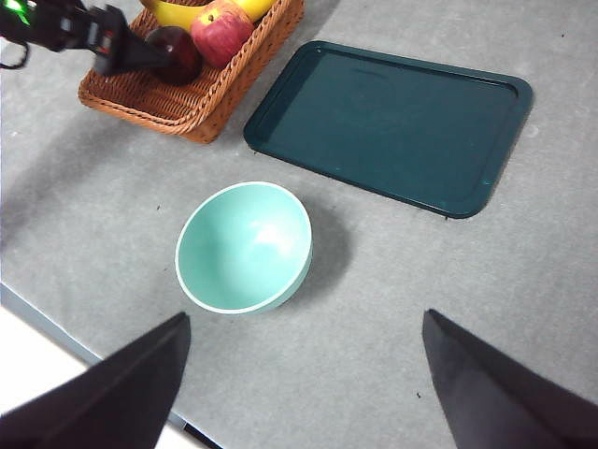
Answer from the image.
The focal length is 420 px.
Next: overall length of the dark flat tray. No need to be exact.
0.27 metres.
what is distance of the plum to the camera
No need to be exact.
0.48 metres.
